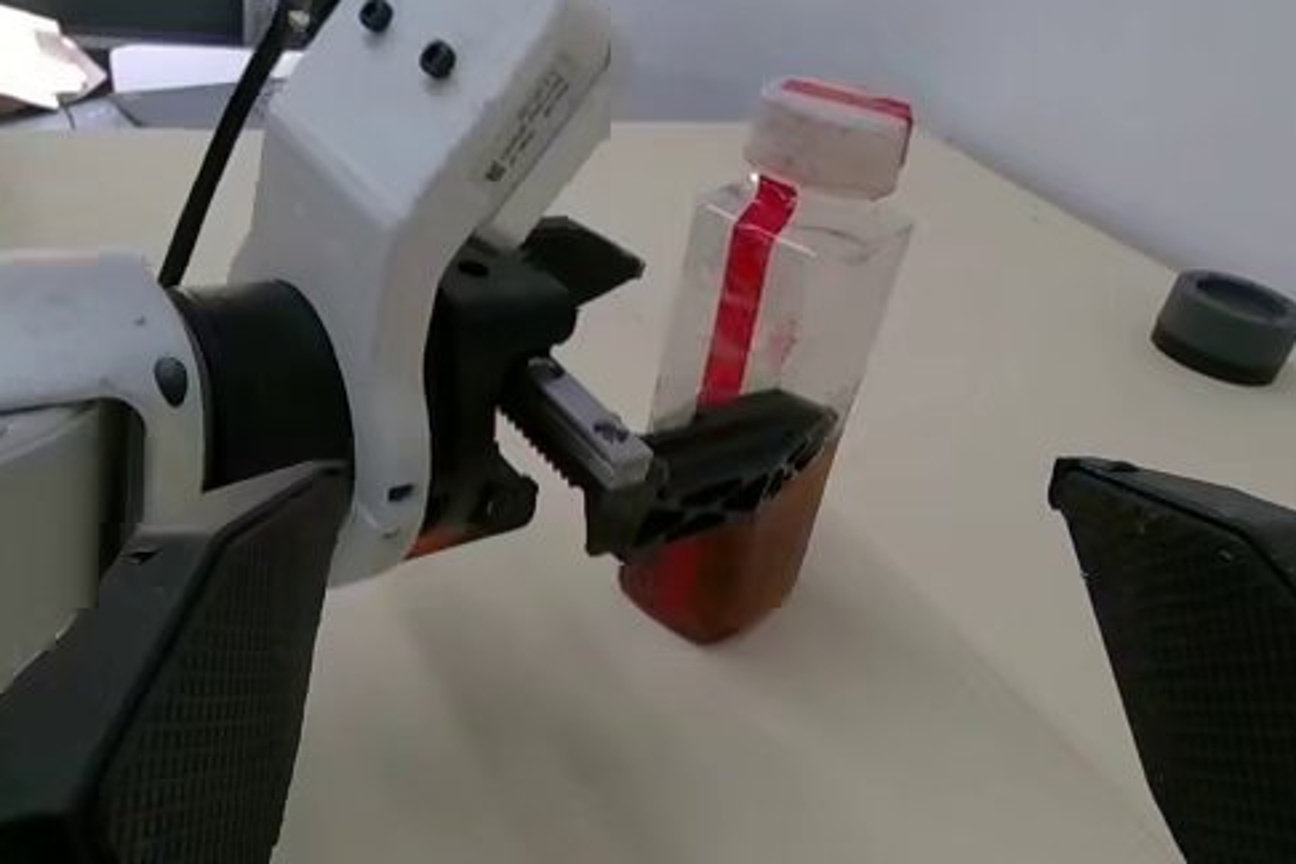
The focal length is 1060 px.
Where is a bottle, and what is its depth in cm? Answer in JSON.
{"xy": [798, 249], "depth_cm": 24.3}
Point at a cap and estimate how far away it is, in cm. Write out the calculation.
Location: (820, 134)
Opposite edges: (754, 120), (904, 157)
Span in the image = √((904 − 754)² + (157 − 120)²) = 154 px
Physical span ≈ 3.6 cm
Depth = focal length × physical span ÷ span in the image = 1060 × 3.6 ÷ 154 = 24.8 cm
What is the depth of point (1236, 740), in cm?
7.5
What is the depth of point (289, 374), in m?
0.163
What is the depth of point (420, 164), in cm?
14.8
